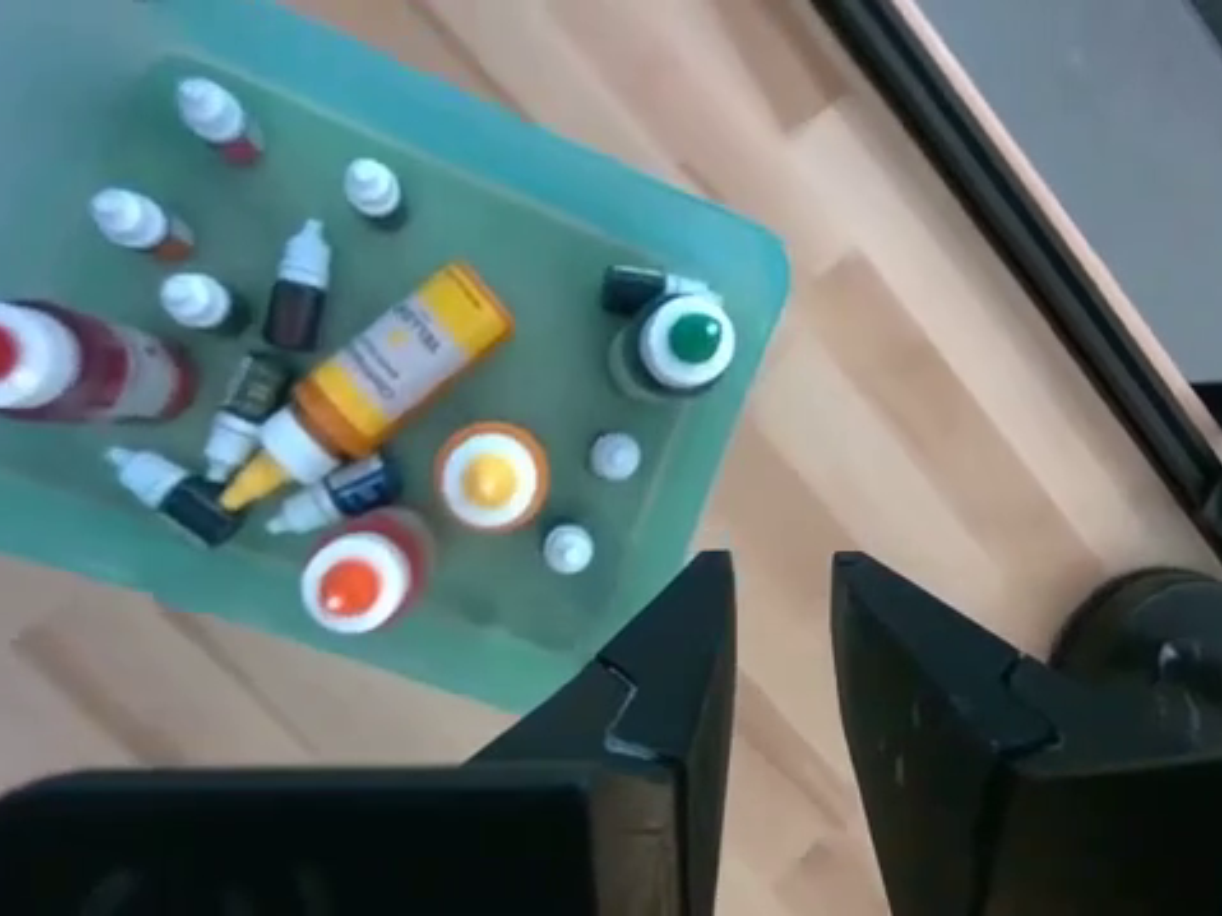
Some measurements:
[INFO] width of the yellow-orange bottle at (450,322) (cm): 3.3
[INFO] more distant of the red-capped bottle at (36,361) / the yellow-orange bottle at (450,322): yellow-orange bottle
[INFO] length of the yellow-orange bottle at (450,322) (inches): 4.8
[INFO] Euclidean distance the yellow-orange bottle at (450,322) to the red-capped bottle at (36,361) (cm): 12.0
